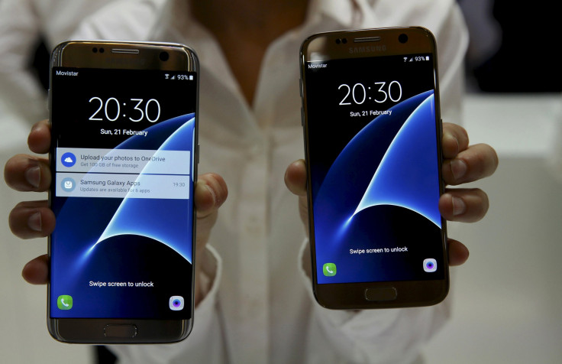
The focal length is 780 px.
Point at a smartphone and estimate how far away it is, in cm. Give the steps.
Location: (123, 192)
Endpoints: (121, 341), (125, 43)
Apparent size = √((125 − 121)² + (341 − 43)²) = 298 px
Real size ≈ 15.0 cm
Depth = focal length × real size / apparent size = 780 × 15.0 / 298 = 39.3 cm
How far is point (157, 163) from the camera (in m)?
0.392
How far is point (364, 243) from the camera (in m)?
0.398
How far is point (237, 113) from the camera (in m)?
0.491
